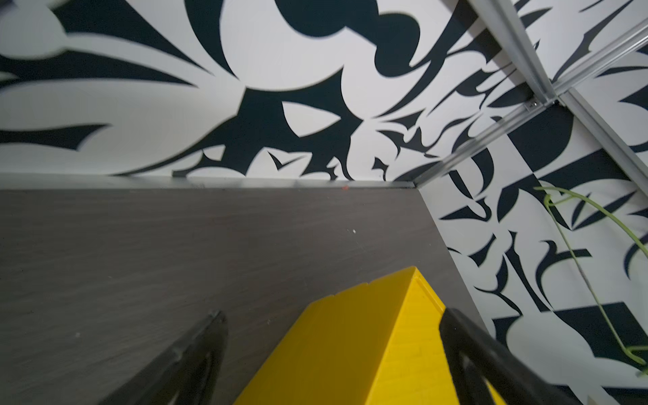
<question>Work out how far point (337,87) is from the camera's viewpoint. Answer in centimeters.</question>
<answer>34.9 centimeters</answer>
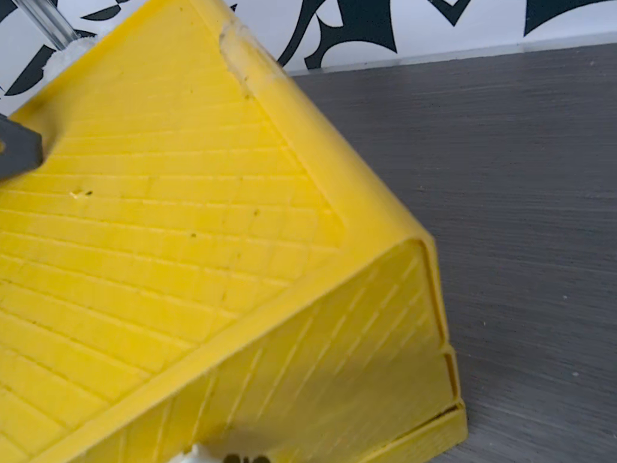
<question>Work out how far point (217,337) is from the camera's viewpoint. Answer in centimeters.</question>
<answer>9.4 centimeters</answer>
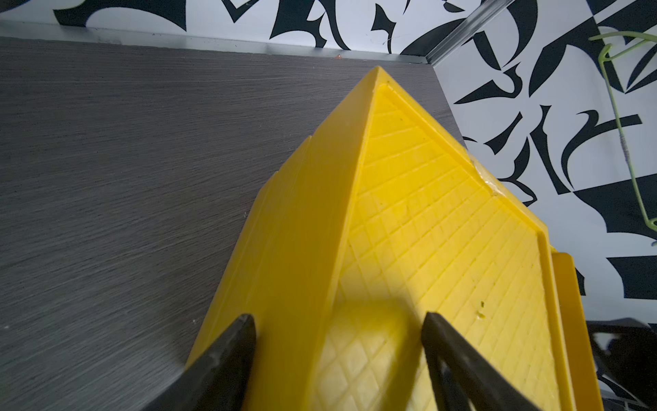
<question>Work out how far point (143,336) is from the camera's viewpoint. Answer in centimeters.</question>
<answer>20.6 centimeters</answer>
